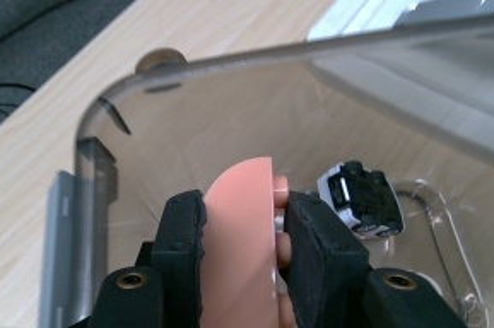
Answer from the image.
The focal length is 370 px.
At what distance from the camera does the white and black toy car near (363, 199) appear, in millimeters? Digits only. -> 222
